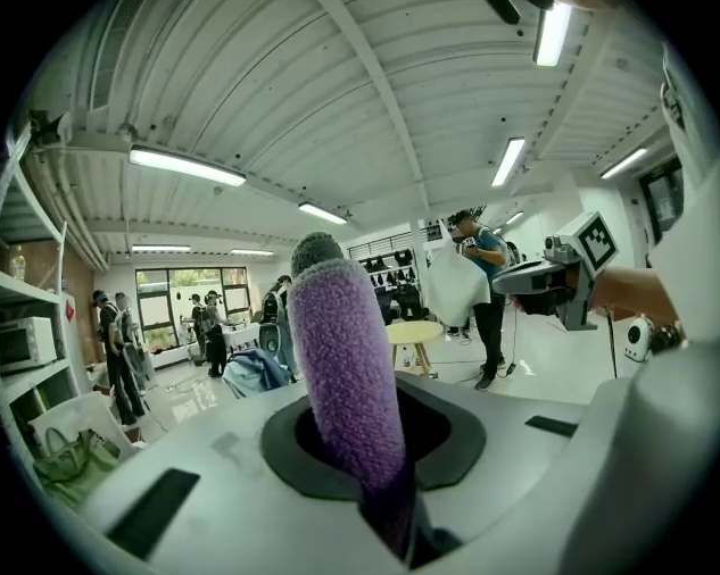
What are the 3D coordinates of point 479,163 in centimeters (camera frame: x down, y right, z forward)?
(-205.4, 194.7, 210.4)

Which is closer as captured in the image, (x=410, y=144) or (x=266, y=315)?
(x=410, y=144)

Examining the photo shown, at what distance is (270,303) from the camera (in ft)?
6.889

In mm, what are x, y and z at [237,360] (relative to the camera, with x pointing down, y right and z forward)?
(508, -852, 997)

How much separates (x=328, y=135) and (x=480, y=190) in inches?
136.09

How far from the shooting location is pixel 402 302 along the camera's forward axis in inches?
130.17

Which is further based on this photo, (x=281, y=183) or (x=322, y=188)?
(x=322, y=188)

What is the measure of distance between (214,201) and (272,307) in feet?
6.535

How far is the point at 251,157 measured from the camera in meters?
1.553

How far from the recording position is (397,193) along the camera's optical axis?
122.89 inches

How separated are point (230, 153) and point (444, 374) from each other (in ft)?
11.508

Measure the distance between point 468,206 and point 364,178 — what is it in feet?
8.656

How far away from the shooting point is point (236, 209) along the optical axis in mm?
2527

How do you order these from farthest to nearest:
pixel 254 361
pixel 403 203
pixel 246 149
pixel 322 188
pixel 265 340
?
pixel 403 203, pixel 322 188, pixel 265 340, pixel 246 149, pixel 254 361

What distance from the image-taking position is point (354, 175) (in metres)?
2.387

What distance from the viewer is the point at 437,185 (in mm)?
2894

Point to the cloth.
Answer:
(345, 360)

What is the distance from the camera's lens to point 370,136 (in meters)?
1.638
